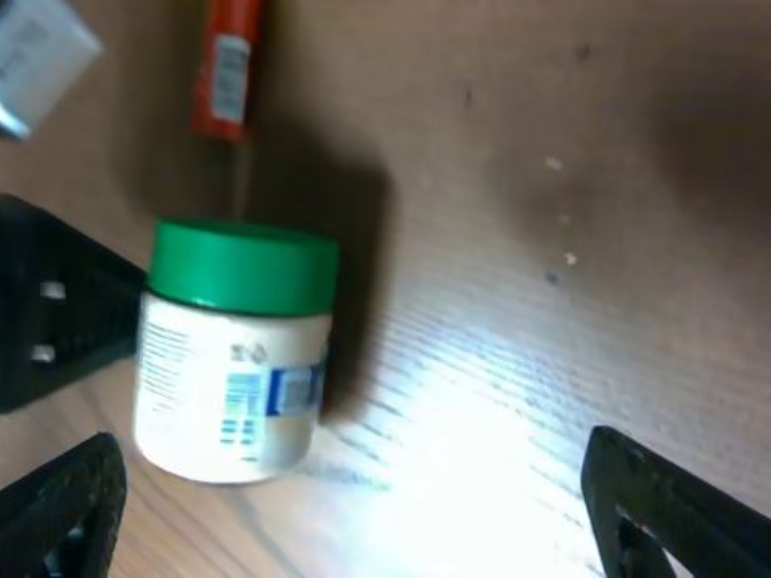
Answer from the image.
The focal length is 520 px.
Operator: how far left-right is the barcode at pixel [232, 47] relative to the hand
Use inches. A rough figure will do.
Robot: Left 2 inches
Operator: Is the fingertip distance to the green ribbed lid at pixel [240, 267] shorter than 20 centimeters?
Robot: Yep
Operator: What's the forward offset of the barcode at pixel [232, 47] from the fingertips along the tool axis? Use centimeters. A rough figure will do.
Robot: Approx. 17 centimeters
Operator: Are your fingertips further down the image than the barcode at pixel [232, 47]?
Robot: Yep
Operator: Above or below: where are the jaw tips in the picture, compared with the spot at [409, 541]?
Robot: Above
